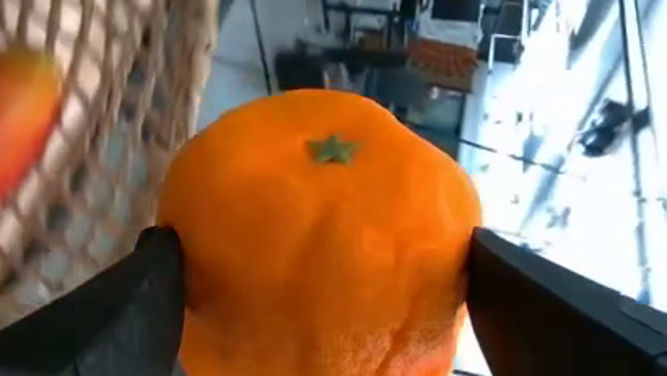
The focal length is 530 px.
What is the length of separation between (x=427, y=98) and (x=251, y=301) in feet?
15.349

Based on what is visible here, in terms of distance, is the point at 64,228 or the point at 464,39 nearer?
the point at 64,228

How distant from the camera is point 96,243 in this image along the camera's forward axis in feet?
1.000

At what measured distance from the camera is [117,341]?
0.068 meters

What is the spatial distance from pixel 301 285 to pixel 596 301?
0.045m

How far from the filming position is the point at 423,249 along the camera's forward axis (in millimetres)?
98

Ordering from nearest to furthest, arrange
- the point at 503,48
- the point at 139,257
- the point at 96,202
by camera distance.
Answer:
the point at 139,257
the point at 96,202
the point at 503,48

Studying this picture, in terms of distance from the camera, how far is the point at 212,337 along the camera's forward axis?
0.101m

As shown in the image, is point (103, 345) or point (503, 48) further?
point (503, 48)

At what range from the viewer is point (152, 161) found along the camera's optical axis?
0.956 feet

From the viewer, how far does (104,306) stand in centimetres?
6.9

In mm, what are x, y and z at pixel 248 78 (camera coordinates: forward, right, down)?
(3362, -554, -703)

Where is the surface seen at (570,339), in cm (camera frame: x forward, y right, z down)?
(7.6, 3.2, 2.0)

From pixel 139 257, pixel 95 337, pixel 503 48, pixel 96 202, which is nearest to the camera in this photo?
pixel 95 337

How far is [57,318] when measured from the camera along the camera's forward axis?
0.065 metres

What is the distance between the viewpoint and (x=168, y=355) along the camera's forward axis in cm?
9.0

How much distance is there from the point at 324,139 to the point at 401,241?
0.026 metres

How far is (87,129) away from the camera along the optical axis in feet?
1.070

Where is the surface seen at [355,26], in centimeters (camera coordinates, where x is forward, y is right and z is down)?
(455.6, 18.2, -139.2)

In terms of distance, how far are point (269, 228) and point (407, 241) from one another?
0.025 meters

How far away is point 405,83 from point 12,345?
4.715 m

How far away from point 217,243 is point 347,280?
0.024m
